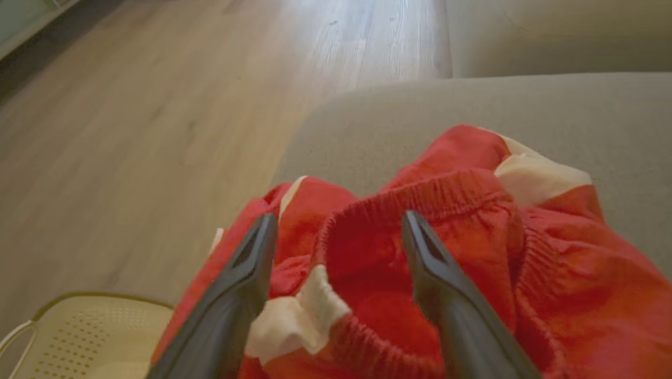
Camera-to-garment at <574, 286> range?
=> It's about 12 cm away.
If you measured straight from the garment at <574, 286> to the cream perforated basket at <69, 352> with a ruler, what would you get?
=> approx 74 cm
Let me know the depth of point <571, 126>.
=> Around 26 cm.
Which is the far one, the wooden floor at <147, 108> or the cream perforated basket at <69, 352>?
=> The wooden floor.
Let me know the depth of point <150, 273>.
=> Looks like 72 cm.
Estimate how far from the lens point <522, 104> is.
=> About 29 cm from the camera.
